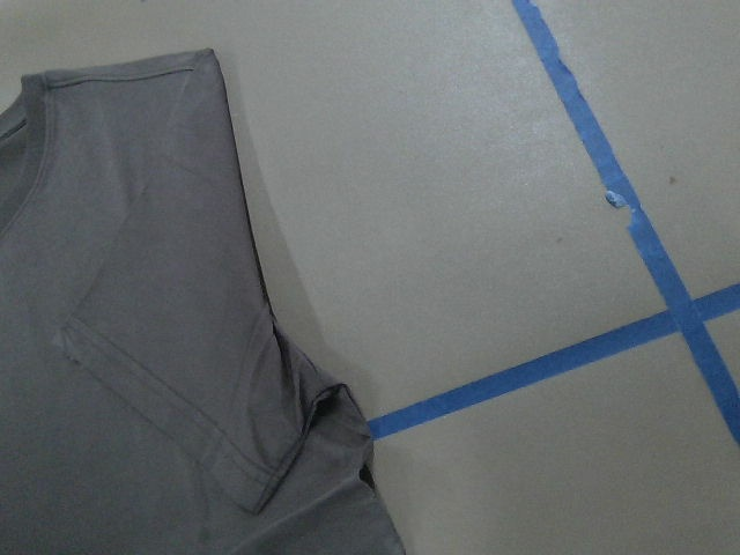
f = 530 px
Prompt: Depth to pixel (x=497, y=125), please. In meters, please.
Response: 0.272 meters

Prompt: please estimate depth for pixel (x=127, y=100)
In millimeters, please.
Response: 357 millimeters

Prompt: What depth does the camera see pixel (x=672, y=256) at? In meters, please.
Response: 0.236 meters

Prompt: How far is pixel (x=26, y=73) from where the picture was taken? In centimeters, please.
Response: 39.6 centimeters

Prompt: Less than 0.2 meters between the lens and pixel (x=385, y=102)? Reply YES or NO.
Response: NO

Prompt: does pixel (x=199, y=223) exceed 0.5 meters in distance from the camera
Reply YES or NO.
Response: NO

